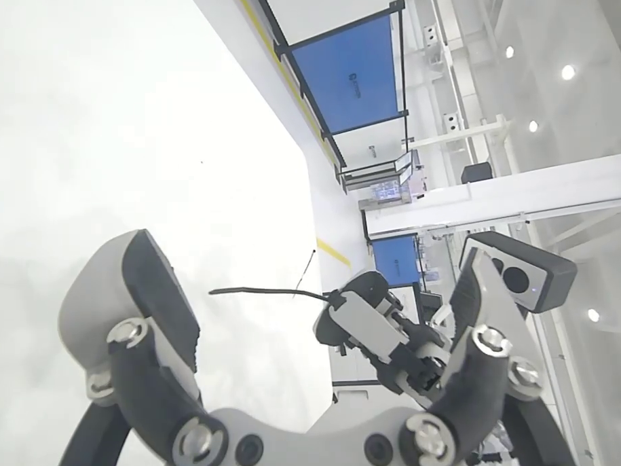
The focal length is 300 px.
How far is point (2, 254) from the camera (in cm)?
15.8
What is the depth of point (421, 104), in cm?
452.9
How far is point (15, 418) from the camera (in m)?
0.15
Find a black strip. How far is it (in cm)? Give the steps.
Pixel: (398, 4)
Edges: (280, 52), (404, 2)
Size in pixels = √((404 - 280)² + (52 - 2)²) = 134 px
Actual size ≈ 81.5 cm
Distance from the camera = focal length × actual size / size in pixels = 300 × 81.5 / 134 = 182.5 cm
